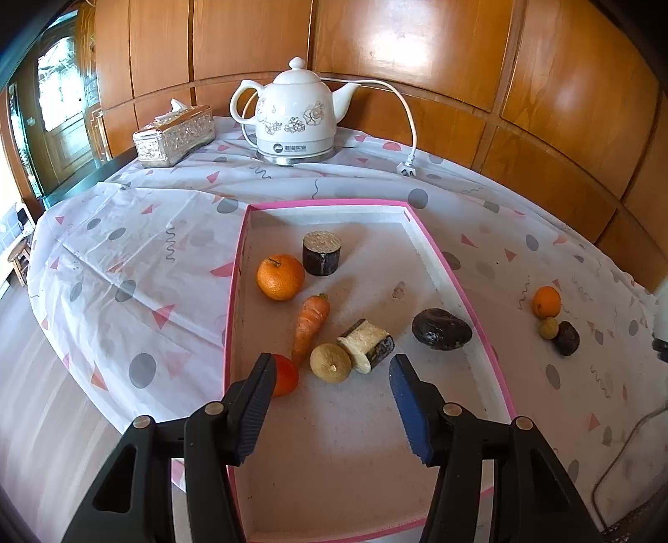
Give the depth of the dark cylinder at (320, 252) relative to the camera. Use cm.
Estimated at 22 centimeters.

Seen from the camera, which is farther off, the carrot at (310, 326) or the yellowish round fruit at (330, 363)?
The carrot, I'd say.

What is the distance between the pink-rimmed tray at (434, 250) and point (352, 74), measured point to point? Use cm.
I'd say 43 centimeters.

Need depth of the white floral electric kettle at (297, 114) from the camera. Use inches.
Close to 13 inches.

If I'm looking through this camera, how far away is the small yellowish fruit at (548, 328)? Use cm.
The camera is 21 centimeters from the small yellowish fruit at (548, 328).

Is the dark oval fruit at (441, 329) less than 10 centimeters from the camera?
No

